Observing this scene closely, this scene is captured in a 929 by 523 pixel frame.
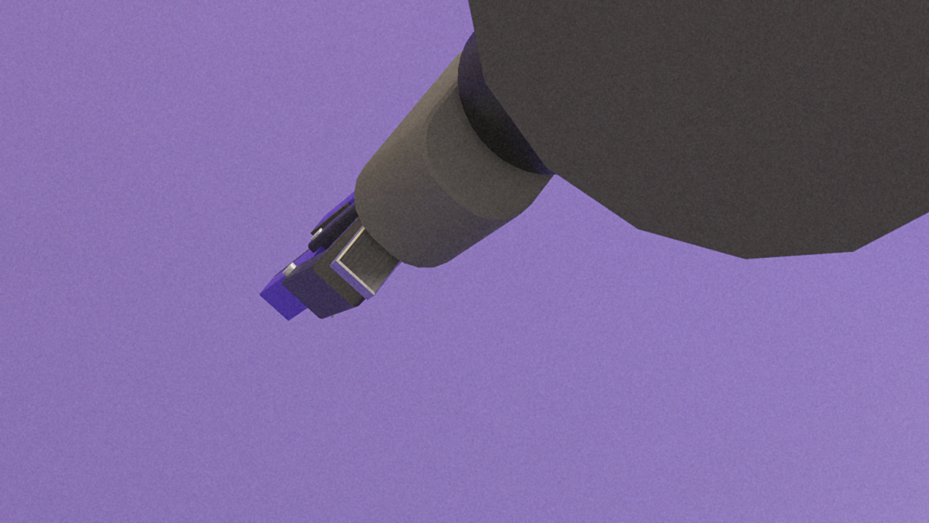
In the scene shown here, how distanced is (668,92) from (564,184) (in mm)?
658

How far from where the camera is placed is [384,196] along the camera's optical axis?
52.8cm

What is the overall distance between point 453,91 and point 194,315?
48.5 cm

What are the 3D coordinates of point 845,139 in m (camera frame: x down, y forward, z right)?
(-0.023, 0.384, 0.073)

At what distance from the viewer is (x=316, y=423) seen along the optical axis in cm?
92.8

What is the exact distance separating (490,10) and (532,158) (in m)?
0.113

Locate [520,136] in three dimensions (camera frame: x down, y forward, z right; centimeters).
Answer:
(-3.1, 49.8, 1.4)

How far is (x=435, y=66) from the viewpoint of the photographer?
3.664 ft

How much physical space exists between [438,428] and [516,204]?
0.427 meters

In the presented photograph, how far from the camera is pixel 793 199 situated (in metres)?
0.399

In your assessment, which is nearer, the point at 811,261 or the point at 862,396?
the point at 862,396

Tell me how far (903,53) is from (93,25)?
82.6 centimetres

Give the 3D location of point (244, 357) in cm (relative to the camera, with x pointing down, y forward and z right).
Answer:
(4.6, 95.7, -10.5)

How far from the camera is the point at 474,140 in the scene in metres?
0.511

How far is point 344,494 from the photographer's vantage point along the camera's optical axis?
0.899 metres

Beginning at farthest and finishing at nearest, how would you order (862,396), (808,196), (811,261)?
(811,261) > (862,396) > (808,196)

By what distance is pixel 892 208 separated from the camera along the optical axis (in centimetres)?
39.1

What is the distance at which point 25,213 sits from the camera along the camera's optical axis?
3.356 feet

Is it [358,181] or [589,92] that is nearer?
[589,92]

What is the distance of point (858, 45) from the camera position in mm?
369

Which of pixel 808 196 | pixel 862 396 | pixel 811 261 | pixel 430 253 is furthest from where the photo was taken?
pixel 811 261

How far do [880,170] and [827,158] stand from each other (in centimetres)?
1.0
